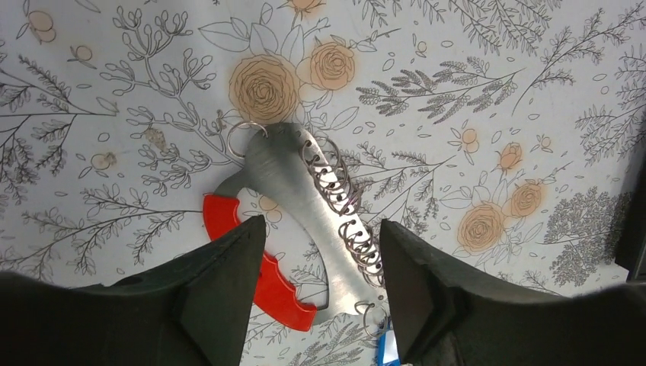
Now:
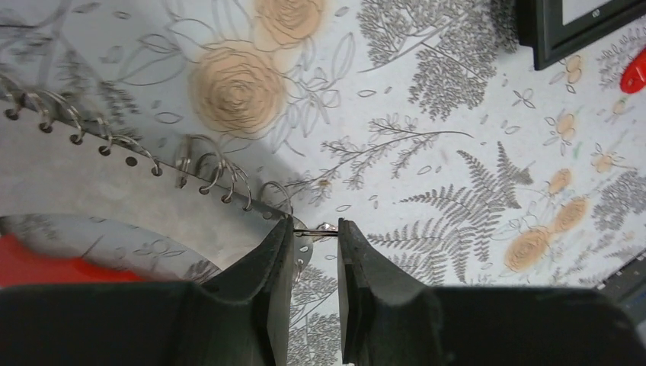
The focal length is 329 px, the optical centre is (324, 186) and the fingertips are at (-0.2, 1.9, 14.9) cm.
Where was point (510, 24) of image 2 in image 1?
[612, 249]
